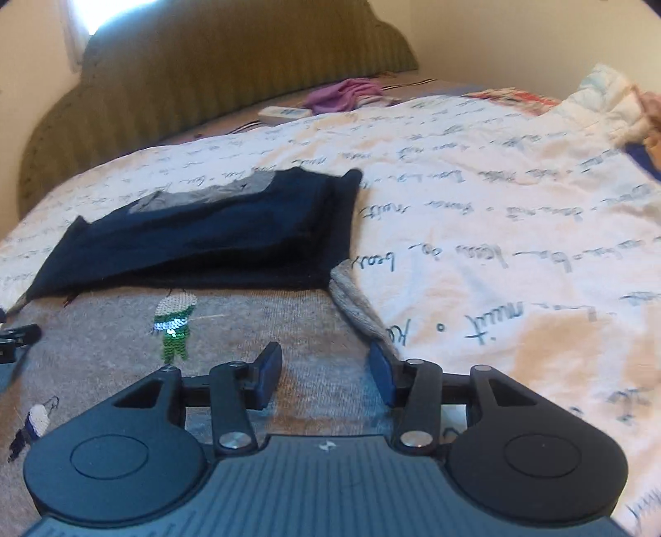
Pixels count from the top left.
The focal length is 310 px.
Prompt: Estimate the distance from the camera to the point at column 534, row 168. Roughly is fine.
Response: 27 cm

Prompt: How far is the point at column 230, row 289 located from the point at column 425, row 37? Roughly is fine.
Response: 202 cm

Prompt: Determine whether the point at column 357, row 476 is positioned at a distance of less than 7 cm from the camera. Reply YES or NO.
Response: YES

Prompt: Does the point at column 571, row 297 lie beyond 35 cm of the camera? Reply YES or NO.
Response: NO

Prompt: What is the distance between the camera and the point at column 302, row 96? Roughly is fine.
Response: 107 cm

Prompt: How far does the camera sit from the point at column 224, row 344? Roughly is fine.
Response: 17 cm

